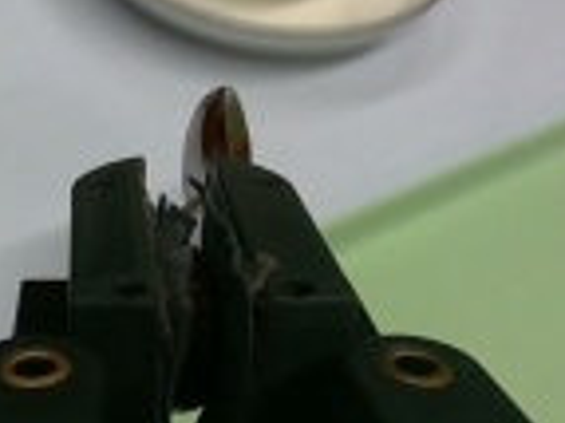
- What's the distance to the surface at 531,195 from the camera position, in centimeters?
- Its depth is about 35.9 cm.
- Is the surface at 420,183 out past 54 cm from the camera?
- No
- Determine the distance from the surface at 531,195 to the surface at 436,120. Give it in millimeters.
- Approximately 50 mm.
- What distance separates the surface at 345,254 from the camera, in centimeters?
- Looks like 31.3 cm.
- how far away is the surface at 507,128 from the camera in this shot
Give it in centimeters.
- 39.0 cm.
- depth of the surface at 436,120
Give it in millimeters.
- 382 mm, roughly.
